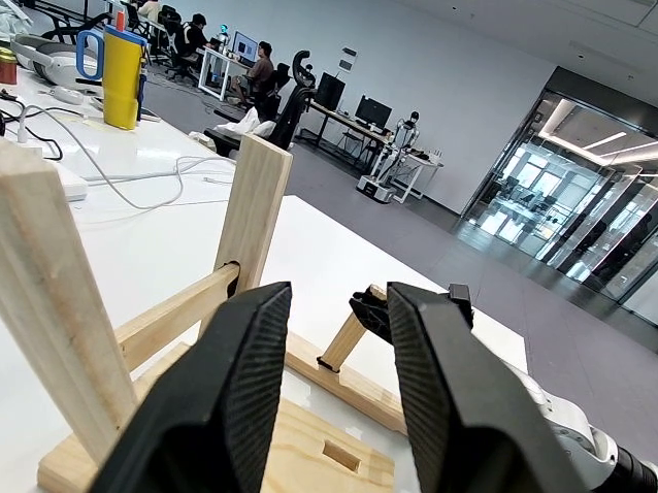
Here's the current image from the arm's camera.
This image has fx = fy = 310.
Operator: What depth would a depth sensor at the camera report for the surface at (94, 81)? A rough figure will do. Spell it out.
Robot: nine hundred twenty millimetres
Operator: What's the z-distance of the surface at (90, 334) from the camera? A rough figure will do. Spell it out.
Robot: one hundred nineteen millimetres
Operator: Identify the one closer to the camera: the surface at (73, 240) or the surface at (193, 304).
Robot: the surface at (73, 240)
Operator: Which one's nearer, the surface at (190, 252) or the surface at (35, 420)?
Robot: the surface at (35, 420)
